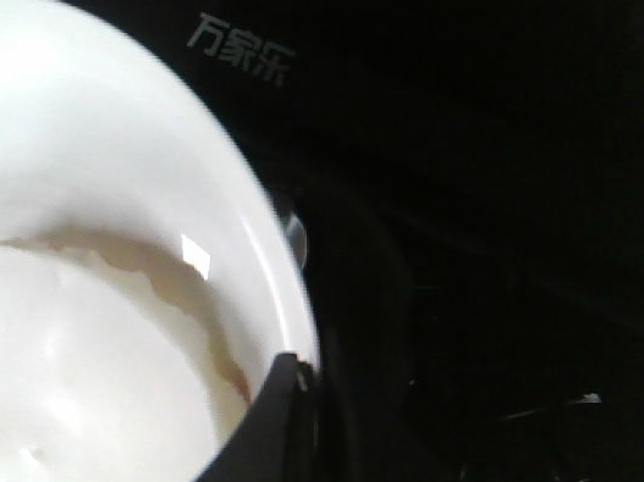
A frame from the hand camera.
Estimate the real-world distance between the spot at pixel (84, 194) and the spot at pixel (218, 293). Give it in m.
Just about 0.04 m.
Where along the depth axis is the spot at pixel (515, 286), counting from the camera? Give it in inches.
Somewhere near 8 in.
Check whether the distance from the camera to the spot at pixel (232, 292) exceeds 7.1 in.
no
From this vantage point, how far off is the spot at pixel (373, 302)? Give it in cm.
Close to 22 cm.
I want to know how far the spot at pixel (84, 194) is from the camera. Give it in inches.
5 in.
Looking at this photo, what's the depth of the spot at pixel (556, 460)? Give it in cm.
That's 20 cm.
